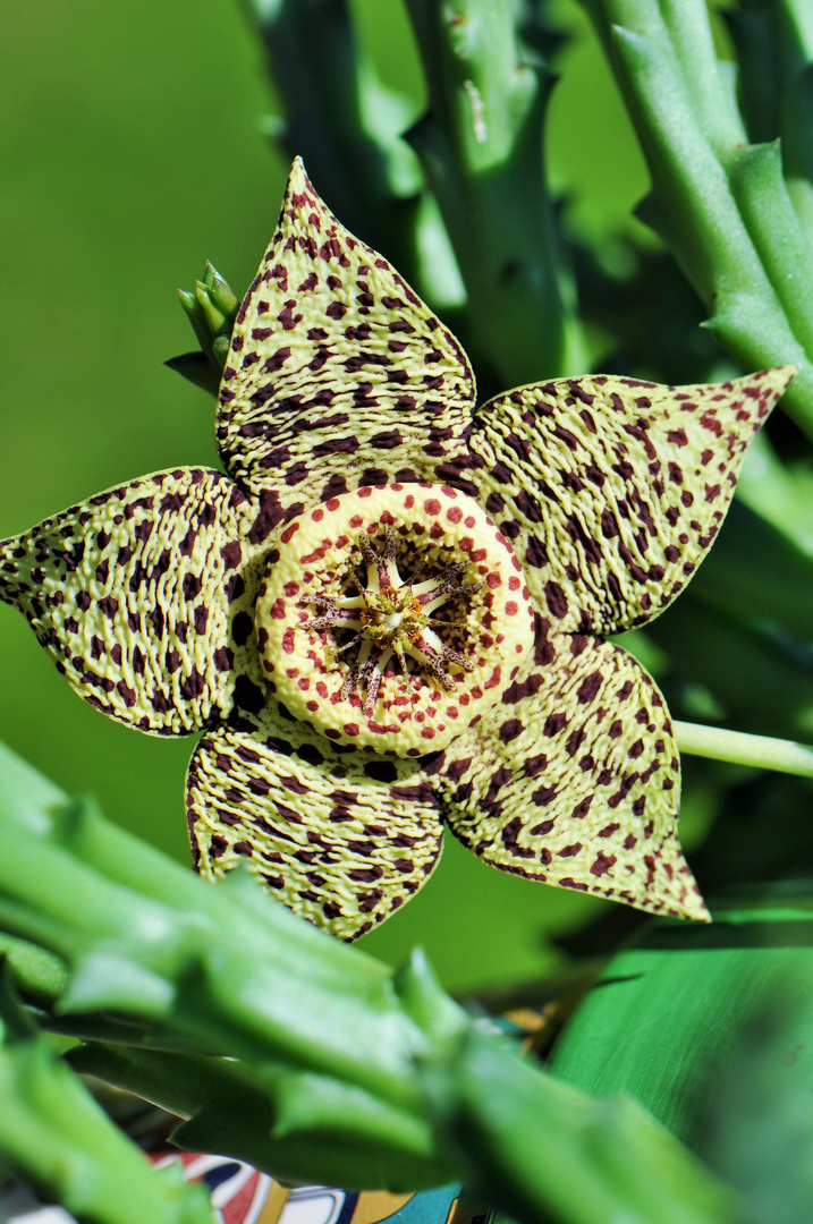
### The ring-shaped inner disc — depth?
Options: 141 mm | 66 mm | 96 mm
141 mm

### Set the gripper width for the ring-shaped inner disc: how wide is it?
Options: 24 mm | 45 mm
24 mm

